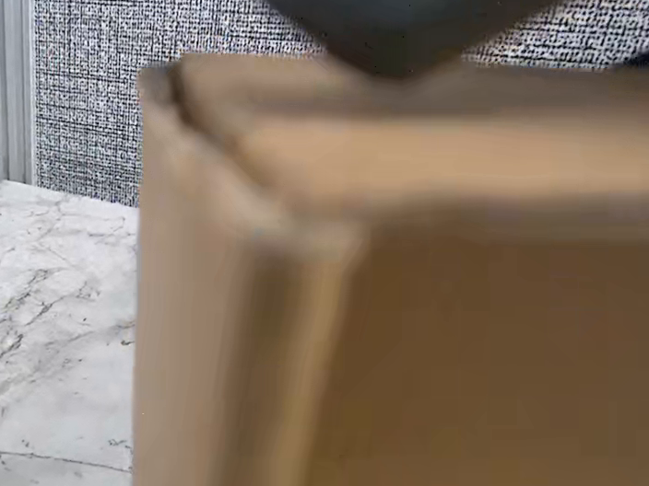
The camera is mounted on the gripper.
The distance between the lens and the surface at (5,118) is 60cm.
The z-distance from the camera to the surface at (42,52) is 60cm.
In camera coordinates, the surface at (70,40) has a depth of 59cm.
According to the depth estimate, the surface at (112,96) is 60cm from the camera.
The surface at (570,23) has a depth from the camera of 54cm.
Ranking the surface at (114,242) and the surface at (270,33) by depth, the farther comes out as the surface at (270,33).
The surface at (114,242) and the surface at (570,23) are 36cm apart.
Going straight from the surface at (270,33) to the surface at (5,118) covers 28cm.
